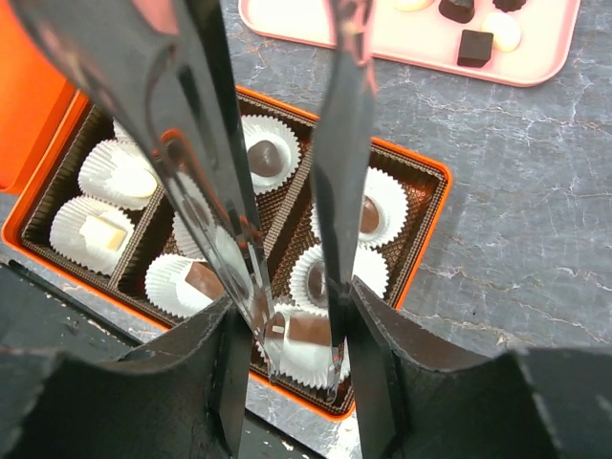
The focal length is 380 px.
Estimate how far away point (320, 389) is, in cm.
27.3
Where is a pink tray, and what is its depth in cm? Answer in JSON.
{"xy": [422, 38], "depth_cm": 34.9}
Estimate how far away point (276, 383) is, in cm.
26.8
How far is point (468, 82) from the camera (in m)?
0.339
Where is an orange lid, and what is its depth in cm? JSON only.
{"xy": [36, 95], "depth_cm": 39.8}
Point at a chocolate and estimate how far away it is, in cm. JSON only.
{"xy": [476, 43], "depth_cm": 32.6}
